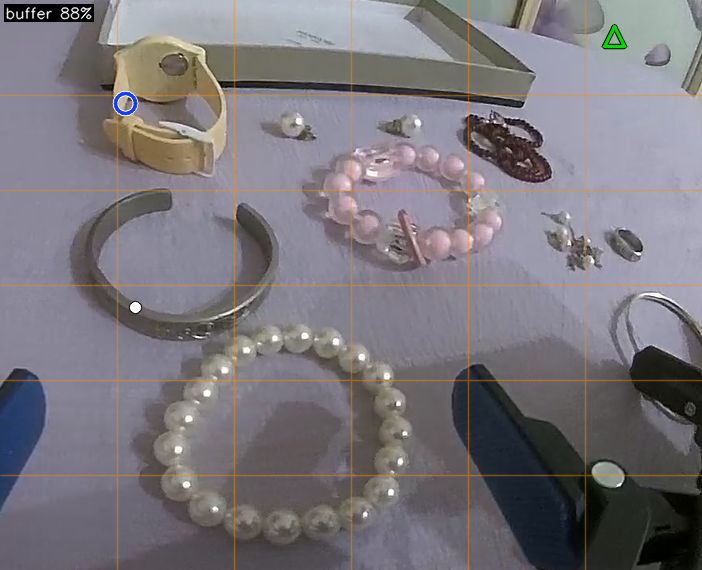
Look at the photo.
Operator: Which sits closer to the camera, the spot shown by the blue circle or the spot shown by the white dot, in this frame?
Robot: The spot shown by the white dot.
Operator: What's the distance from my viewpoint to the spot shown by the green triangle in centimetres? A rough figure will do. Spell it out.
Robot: One hundred one centimetres.
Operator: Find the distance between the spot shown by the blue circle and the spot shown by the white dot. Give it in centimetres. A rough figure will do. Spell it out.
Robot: Thirteen centimetres.
